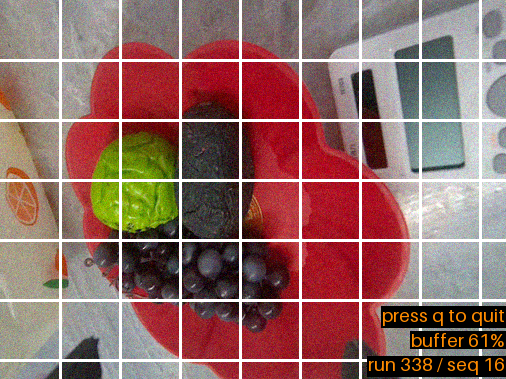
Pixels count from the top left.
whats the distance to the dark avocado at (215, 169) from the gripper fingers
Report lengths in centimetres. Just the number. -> 10.9
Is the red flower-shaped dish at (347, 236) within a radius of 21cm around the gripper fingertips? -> Yes
